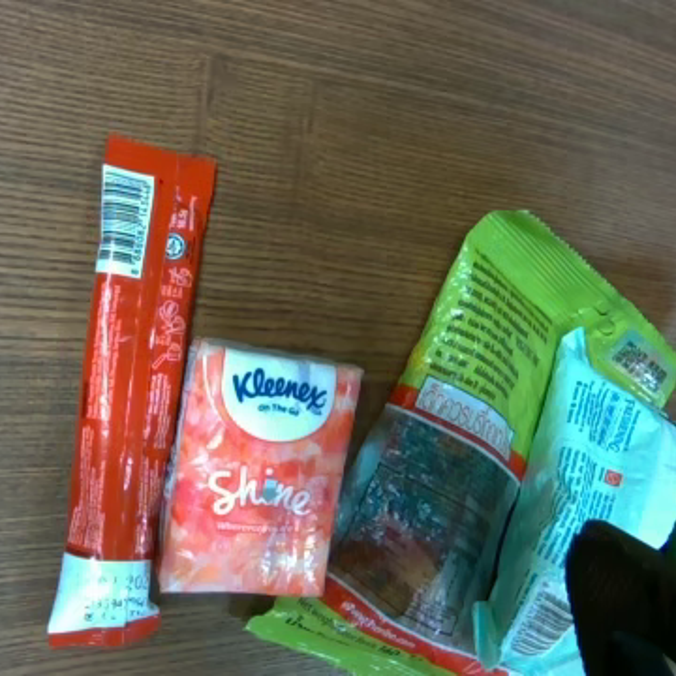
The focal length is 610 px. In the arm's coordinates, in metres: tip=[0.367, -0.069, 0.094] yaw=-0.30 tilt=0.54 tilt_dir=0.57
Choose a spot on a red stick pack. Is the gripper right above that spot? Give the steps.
Red stick pack: pixel (156, 198)
Spot straight below the gripper: (153, 435)
Offset right in the image ≈ 0.003 m
Offset up in the image ≈ 0.072 m
Image right, in the arm's axes = (cos(yaw), sin(yaw)) = (cos(-0.30), sin(-0.30)) = (0.955, -0.296)
Image up, in the arm's axes = (-sin(yaw), cos(yaw)) = (0.296, 0.955)
Move = offset right × image right + offset up × image up = 0.003 × (0.955, -0.296) + 0.072 × (0.296, 0.955) = (0.024, 0.068) m
Goal = tip + move = (0.367, -0.069) + (0.024, 0.068) = (0.391, -0.001) m
Length of the move = √(0.024² + 0.068²) = 0.072 m
Lined up (within 0.02 m)? 0.072 ≥ 0.02, so no
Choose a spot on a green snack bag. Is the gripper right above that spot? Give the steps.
Green snack bag: pixel (436, 476)
Spot straight below the gripper: (153, 435)
Offset right in the image ≈ 0.094 m
Offset up in the image ≈ -0.018 m
Image right, in the arm's axes = (cos(yaw), sin(yaw)) = (cos(-0.30), sin(-0.30)) = (0.955, -0.296)
Image up, in the arm's axes = (-sin(yaw), cos(yaw)) = (0.296, 0.955)
Move = offset right × image right + offset up × image up = 0.094 × (0.955, -0.296) + (-0.018) × (0.296, 0.955) = (0.084, -0.045) m
Goal = tip + move = (0.367, -0.069) + (0.084, -0.045) = (0.451, -0.114) m
Length of the move = √(0.084² + (-0.045)²) = 0.095 m
Lined up (within 0.02 m)? 0.095 ≥ 0.02, so no
